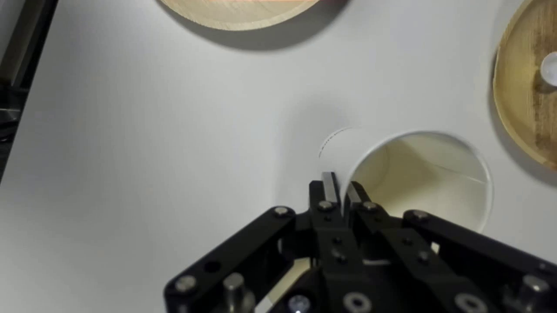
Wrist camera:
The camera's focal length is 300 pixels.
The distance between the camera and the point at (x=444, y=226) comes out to 4.5 inches.
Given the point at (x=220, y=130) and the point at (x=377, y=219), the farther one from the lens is the point at (x=220, y=130).
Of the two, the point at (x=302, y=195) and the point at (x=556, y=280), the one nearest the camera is the point at (x=556, y=280).
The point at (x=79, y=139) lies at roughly 12.9 inches from the camera.
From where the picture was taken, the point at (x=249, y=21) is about 11.9 inches away.
